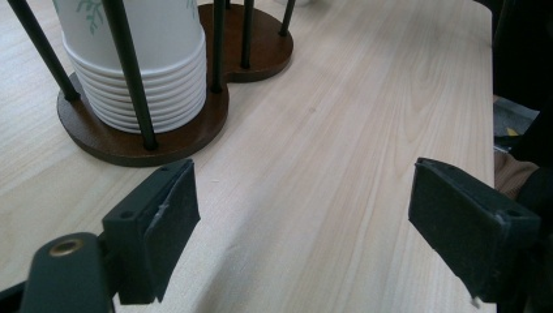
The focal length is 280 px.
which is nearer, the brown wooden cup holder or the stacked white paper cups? The stacked white paper cups.
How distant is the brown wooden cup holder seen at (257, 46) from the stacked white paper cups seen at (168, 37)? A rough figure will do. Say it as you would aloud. One hundred twenty-five millimetres.
